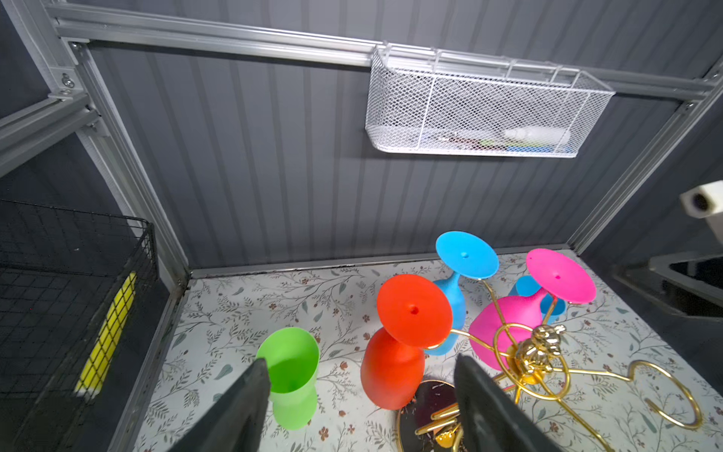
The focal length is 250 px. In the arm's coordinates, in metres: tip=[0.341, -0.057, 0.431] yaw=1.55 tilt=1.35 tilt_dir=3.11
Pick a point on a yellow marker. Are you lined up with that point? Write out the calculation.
Yellow marker: pixel (89, 385)
Where the gripper would land if lowered vertically: below the picture
Gap right in the picture ≈ -0.211 m
Gap up in the picture ≈ 0.046 m
Picture right, in the arm's axes = (cos(yaw), sin(yaw)) = (cos(1.55), sin(1.55)) = (0.021, 1.000)
Picture up, in the arm's axes = (-sin(yaw), cos(yaw)) = (-1.000, 0.021)
Move = gap right · picture right + gap up · picture up = -0.211 · (0.021, 1.000) + 0.046 · (-1.000, 0.021) = (-0.050, -0.210) m
New position = tip + move = (0.341, -0.057) + (-0.050, -0.210) = (0.291, -0.267) m
Length of the move = √((-0.050)² + (-0.210)²) = 0.216 m
Lined up (within 0.02 m)? 0.216 ≥ 0.02, so no
